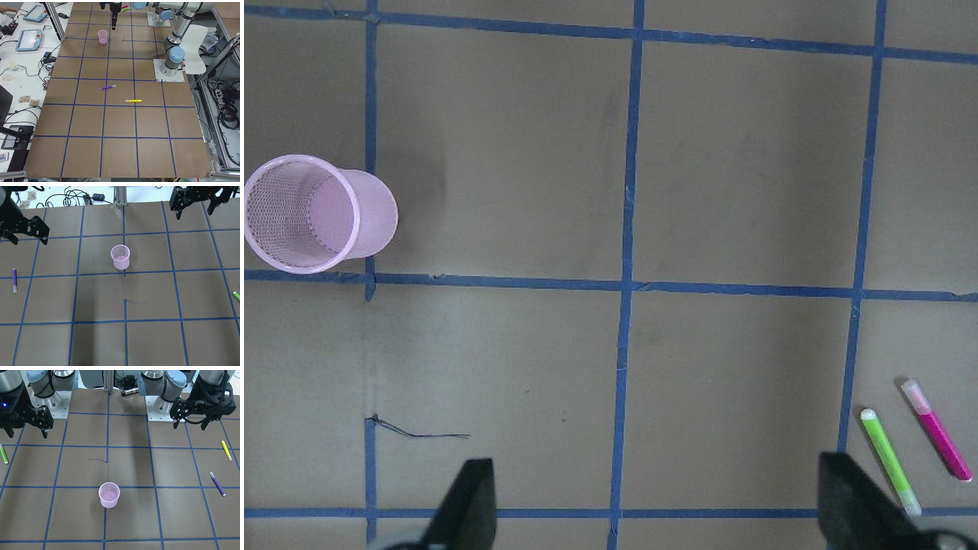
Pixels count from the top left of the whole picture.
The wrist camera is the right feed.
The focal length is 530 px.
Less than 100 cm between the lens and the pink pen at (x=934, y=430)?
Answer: yes
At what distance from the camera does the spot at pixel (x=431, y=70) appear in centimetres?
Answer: 49.2
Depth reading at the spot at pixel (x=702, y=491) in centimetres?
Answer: 56.0
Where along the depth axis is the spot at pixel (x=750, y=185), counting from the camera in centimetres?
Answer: 52.7
